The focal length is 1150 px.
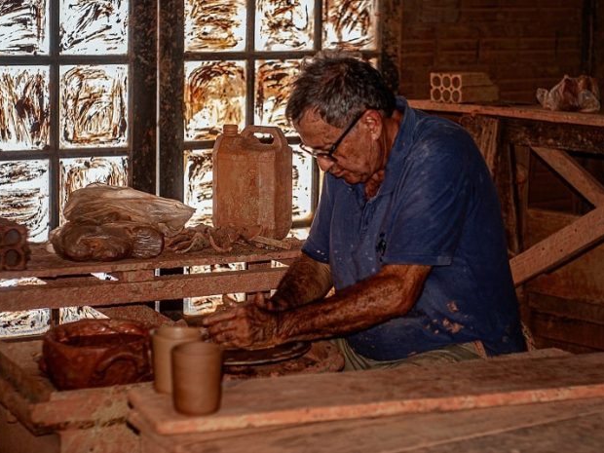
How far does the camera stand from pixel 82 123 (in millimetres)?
6203

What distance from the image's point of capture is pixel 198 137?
655 cm

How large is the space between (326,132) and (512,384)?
1.22 m

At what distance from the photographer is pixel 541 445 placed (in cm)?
289

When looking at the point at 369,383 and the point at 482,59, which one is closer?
the point at 369,383

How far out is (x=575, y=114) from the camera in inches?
247

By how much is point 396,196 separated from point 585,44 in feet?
15.7

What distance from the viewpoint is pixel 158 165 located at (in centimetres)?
642

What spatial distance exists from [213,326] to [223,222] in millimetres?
1926

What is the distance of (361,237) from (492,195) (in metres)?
0.50

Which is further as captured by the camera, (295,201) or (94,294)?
(295,201)

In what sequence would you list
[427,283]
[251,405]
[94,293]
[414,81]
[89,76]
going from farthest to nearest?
[414,81] > [89,76] > [94,293] > [427,283] > [251,405]

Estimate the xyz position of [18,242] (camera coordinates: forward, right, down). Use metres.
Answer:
(4.87, -1.21, 0.07)

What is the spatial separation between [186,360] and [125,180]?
3.67 meters

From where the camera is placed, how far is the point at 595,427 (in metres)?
3.04

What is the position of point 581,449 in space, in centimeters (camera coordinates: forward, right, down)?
(287, 70, 56)

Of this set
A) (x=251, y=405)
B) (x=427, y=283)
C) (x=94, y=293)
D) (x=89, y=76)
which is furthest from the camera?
(x=89, y=76)

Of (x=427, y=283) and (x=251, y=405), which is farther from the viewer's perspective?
(x=427, y=283)

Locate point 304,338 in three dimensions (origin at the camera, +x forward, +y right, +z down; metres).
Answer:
(3.91, 0.01, 0.38)

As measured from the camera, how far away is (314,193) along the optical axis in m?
7.02

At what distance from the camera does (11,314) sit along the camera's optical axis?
611cm

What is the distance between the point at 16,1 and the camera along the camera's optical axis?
19.3 ft

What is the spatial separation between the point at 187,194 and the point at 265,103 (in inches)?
28.9
